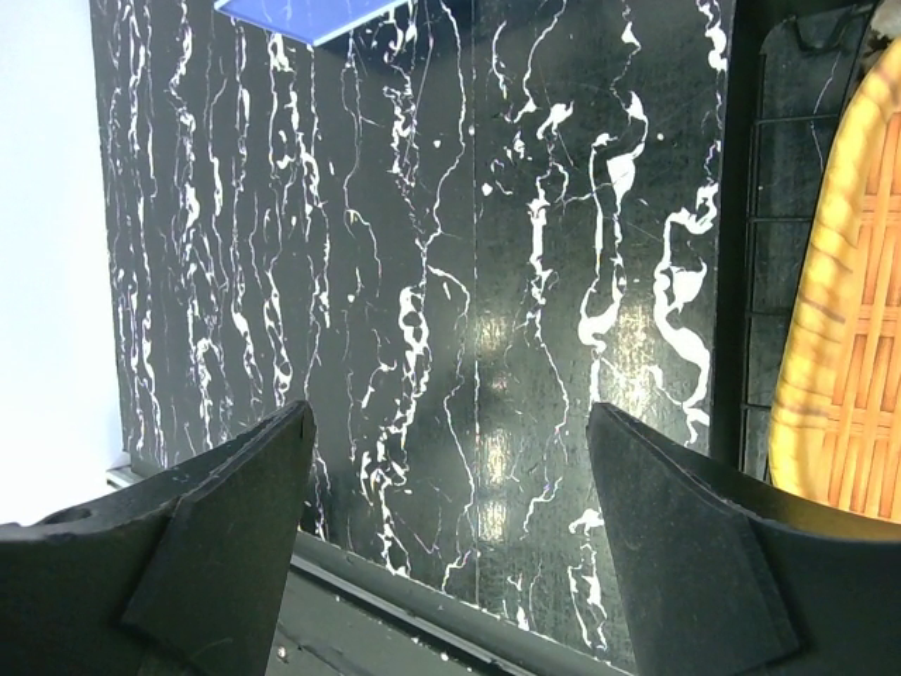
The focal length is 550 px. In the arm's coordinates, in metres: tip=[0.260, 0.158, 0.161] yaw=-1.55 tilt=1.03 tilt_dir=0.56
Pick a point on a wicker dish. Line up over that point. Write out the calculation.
Wicker dish: at (852, 352)
Going straight down, the gripper lands at: (656, 373)
Error right in the image ≈ 0.081 m
Error up in the image ≈ 0.014 m
Image right, in the arm's axes = (cos(yaw), sin(yaw)) = (cos(-1.55), sin(-1.55)) = (0.021, -1.000)
Image up, in the arm's axes = (-sin(yaw), cos(yaw)) = (1.000, 0.021)
Move = error right · image right + error up · image up = 0.081 · (0.021, -1.000) + 0.014 · (1.000, 0.021) = (0.016, -0.081) m
New position = tip + move = (0.260, 0.158) + (0.016, -0.081) = (0.276, 0.077) m
Length of the move = √(0.016² + (-0.081)²) = 0.083 m
Lined up before moving (within 0.02 m)? 0.083 ≥ 0.02, so no
